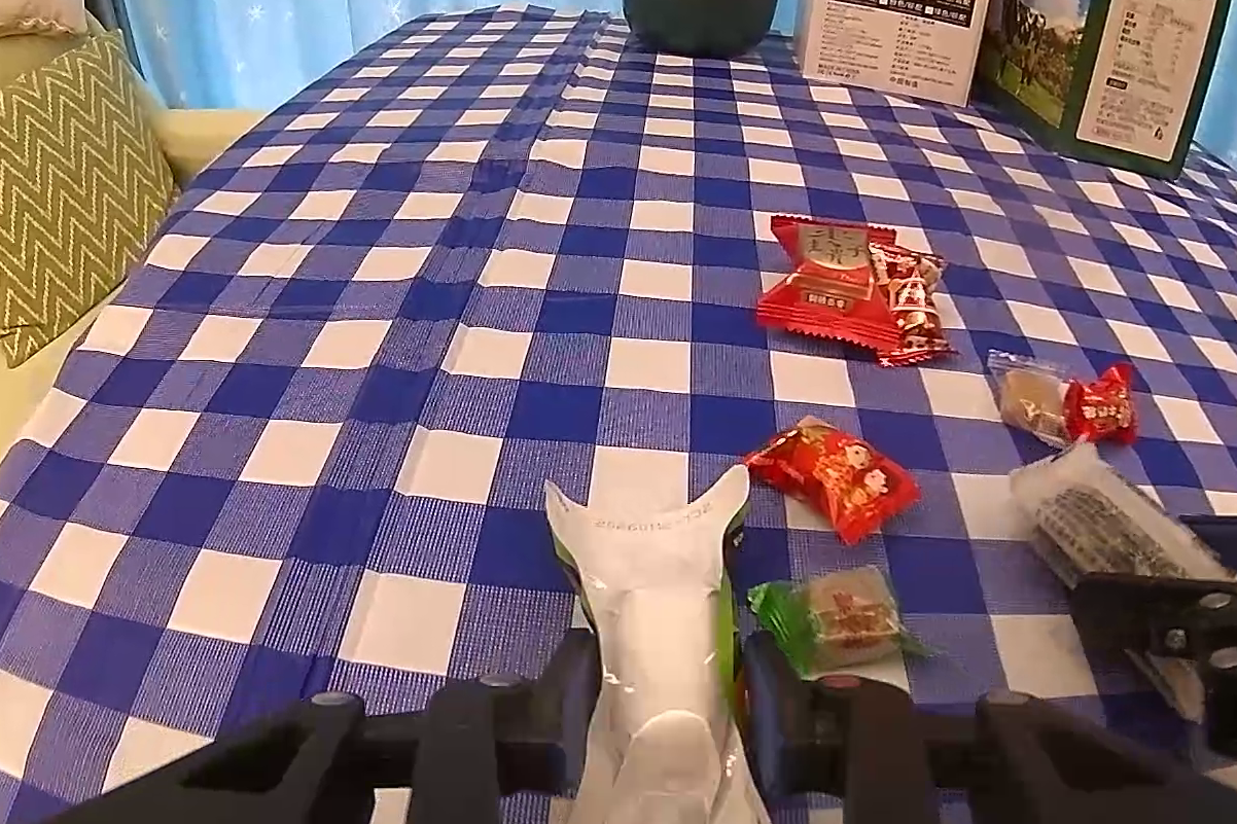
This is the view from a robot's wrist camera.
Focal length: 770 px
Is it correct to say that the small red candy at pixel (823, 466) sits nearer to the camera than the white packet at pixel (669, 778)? no
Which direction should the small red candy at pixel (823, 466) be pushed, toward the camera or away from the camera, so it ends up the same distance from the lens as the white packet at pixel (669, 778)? toward the camera
